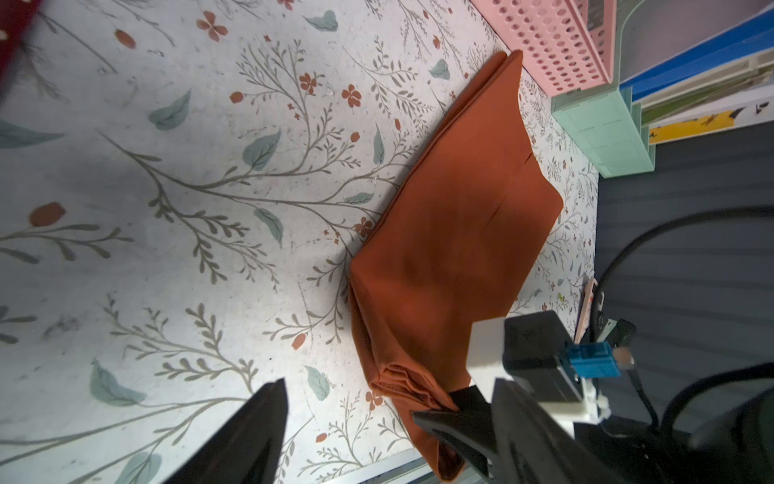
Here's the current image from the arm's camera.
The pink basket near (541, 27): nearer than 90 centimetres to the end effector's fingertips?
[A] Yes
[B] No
[A] Yes

